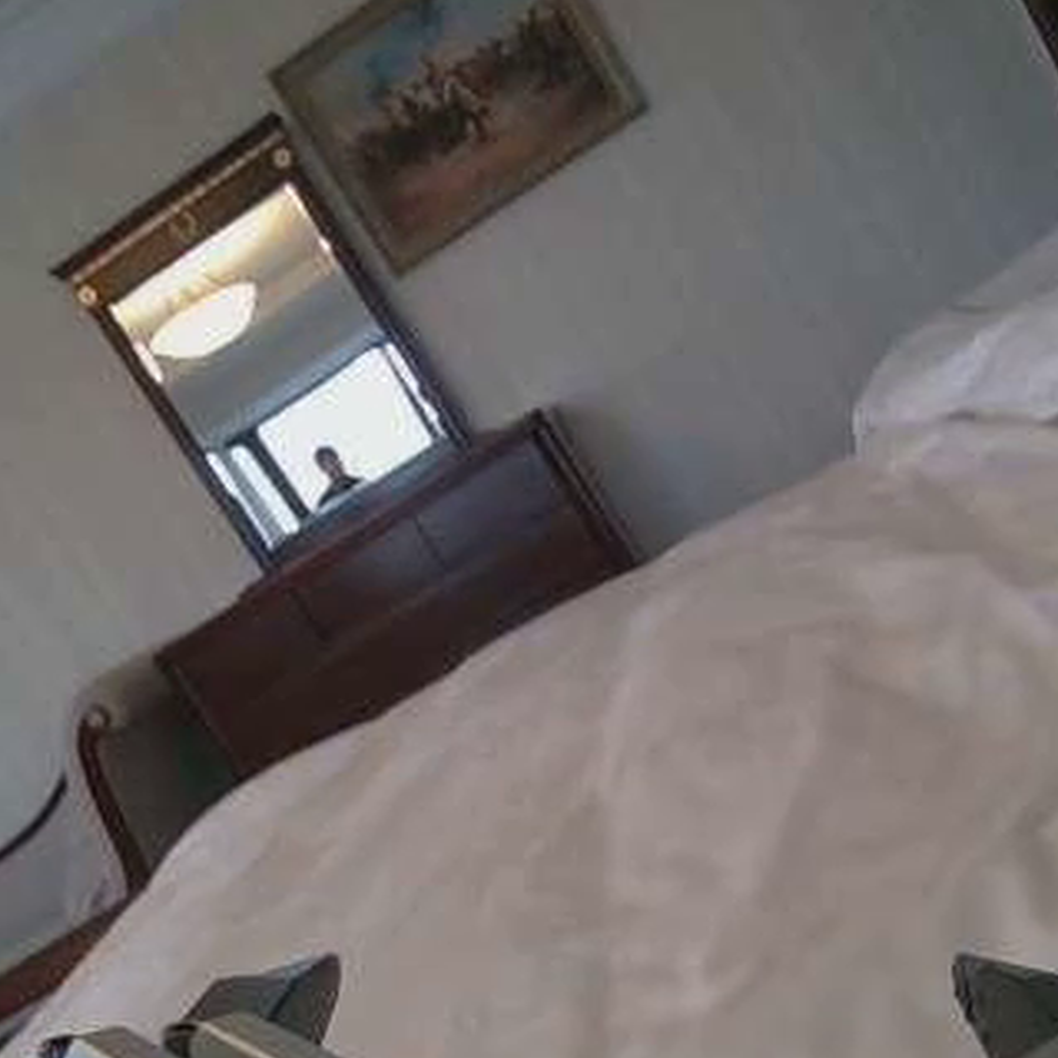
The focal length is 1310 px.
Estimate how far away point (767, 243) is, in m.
3.445
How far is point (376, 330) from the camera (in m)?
3.520
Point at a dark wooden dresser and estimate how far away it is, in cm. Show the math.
Position in the image: (495, 532)
Edges: (197, 708), (587, 480)
Size in pixels = sqrt((587 - 197)^2 + (708 - 480)^2) = 452 px
True size ≈ 114.5 cm
Distance from the camera = focal length * true size / size in pixels = 1310 * 114.5 / 452 = 331.8 cm
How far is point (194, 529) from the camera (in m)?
3.680
